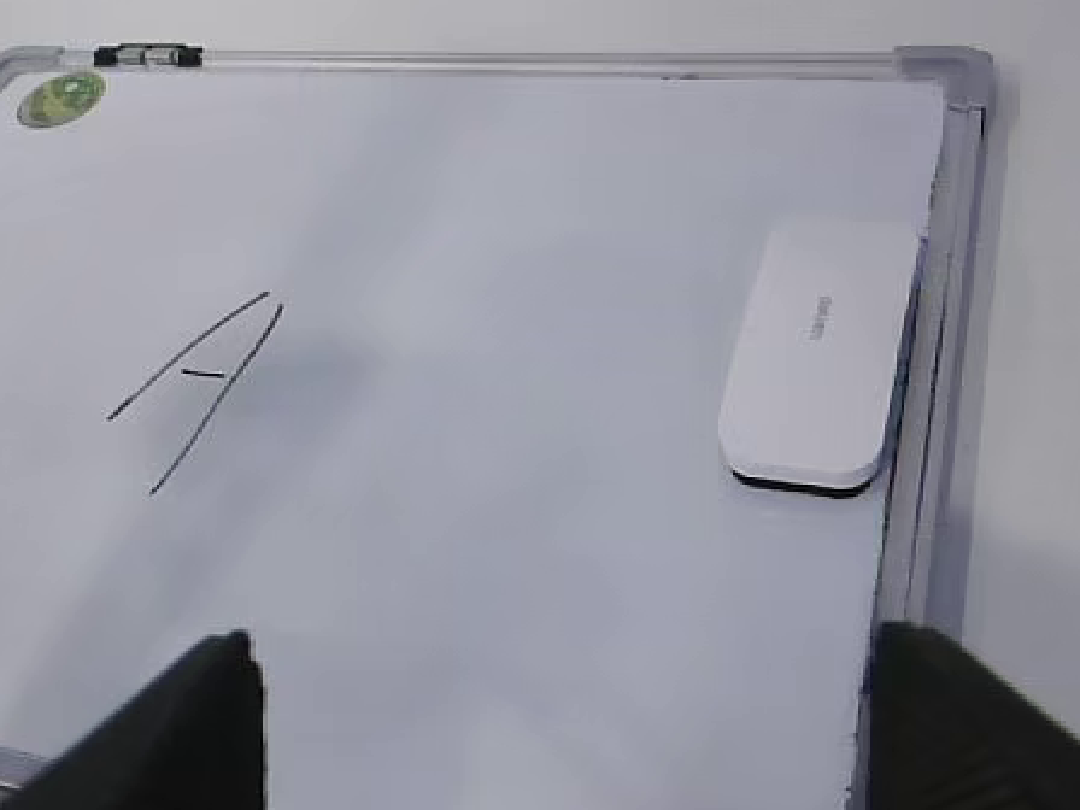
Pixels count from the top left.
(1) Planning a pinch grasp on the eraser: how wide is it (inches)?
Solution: 2.5 inches
